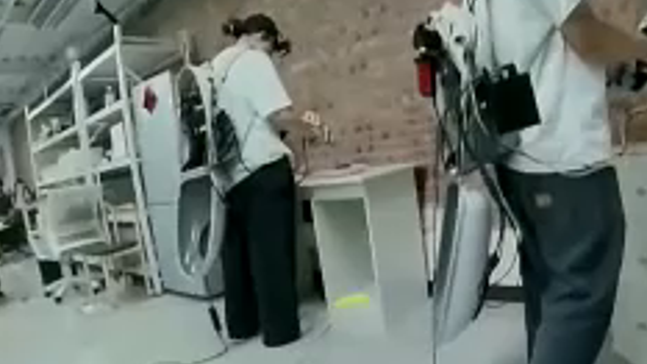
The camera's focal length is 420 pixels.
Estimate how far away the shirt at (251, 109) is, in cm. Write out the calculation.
Physical size ~ 54.9 cm
Edge pixels: (246, 42), (256, 167)
Size in the image = sqrt((256 - 246)**2 + (167 - 42)**2) = 125 px
Distance = focal length * physical size / size in the image = 420 * 54.9 / 125 = 184.5 cm
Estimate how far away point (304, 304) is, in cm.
241.7
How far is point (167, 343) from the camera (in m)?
2.096
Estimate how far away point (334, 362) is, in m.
1.698
